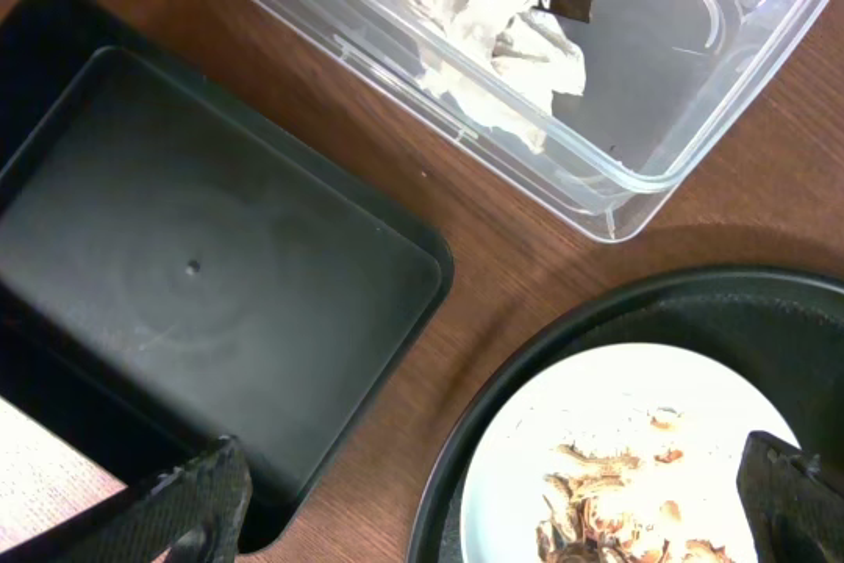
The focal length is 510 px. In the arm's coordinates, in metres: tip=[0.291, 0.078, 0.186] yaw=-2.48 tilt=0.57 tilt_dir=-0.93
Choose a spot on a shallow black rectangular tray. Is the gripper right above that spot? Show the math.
Shallow black rectangular tray: at (224, 283)
Spot straight below the gripper: (492, 382)
Error right in the picture ≈ -0.156 m
Error up in the picture ≈ 0.053 m
Picture right, in the arm's axes = (cos(yaw), sin(yaw)) = (cos(-2.48), sin(-2.48)) = (-0.789, -0.614)
Picture up, in the arm's axes = (-sin(yaw), cos(yaw)) = (0.614, -0.789)
Move = error right * picture right + error up * picture up = -0.156 * (-0.789, -0.614) + 0.053 * (0.614, -0.789) = (0.156, 0.054) m
New position = tip + move = (0.291, 0.078) + (0.156, 0.054) = (0.447, 0.132) m
Distance to move = sqrt(0.156^2 + 0.054^2) = 0.165 m
Lined up (within 0.02 m)? 0.165 >= 0.02, so no
